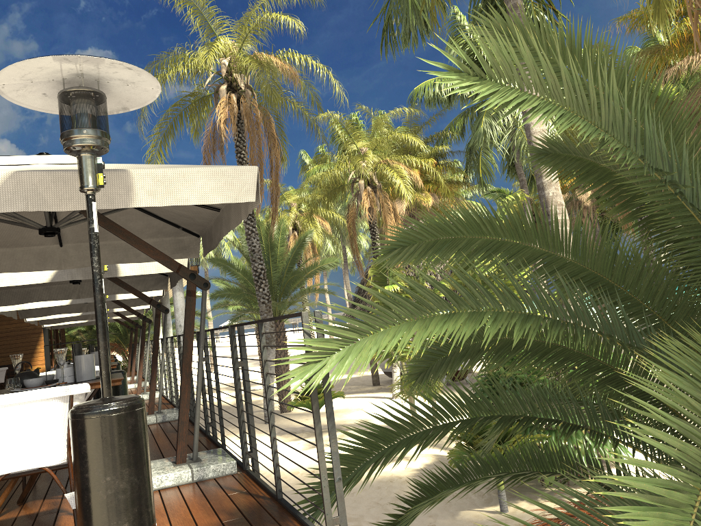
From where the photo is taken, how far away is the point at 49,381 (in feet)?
12.3

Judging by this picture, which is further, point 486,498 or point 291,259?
point 291,259

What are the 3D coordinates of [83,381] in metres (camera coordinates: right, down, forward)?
(-1.71, 0.83, 3.88)

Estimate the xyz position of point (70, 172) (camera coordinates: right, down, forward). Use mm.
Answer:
(-1446, -409, 3139)

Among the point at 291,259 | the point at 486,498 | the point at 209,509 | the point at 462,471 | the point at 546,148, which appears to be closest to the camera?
the point at 209,509

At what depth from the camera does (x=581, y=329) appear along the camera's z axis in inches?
105

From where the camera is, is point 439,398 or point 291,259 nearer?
point 439,398

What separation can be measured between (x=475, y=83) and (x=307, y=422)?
15859mm

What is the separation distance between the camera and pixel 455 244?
150 inches

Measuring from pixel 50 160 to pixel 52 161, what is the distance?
1 cm

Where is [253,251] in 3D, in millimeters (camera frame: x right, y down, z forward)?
(-2859, 9, 17914)

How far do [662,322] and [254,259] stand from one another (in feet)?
50.2

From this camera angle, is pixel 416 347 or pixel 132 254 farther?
pixel 132 254

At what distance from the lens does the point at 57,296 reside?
325 inches

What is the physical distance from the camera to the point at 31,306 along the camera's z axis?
899 centimetres

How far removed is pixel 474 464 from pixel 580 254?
1.42 m

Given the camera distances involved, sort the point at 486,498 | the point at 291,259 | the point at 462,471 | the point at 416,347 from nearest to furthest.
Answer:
the point at 416,347 < the point at 462,471 < the point at 486,498 < the point at 291,259

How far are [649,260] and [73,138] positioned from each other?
298 centimetres

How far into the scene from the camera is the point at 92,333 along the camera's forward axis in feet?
99.1

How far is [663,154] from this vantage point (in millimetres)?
2586

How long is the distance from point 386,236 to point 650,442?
110 inches

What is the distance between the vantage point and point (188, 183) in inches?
132

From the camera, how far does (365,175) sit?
18.7 meters
